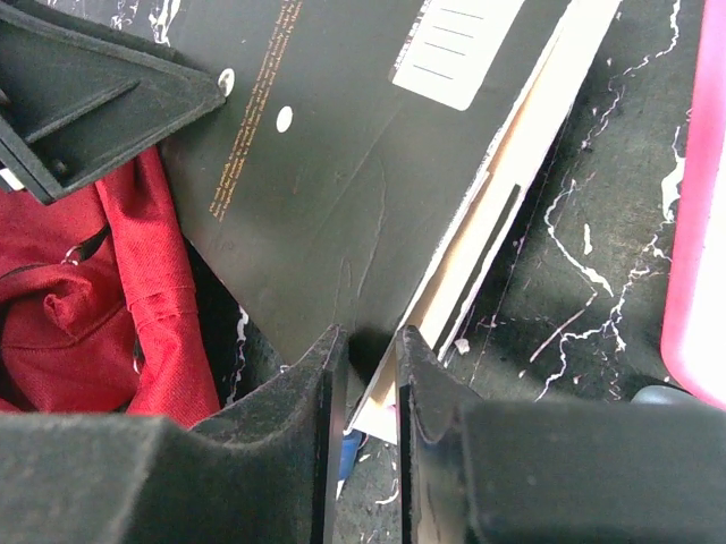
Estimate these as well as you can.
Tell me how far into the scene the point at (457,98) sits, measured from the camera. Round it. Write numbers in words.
Five inches.
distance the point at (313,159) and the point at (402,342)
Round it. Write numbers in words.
Three inches.
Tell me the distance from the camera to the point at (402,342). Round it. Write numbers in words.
Five inches.
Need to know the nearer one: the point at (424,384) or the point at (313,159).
The point at (424,384).
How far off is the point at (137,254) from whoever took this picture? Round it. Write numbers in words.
Nine inches.
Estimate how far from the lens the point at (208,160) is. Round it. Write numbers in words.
Nine inches.
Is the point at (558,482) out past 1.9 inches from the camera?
No.
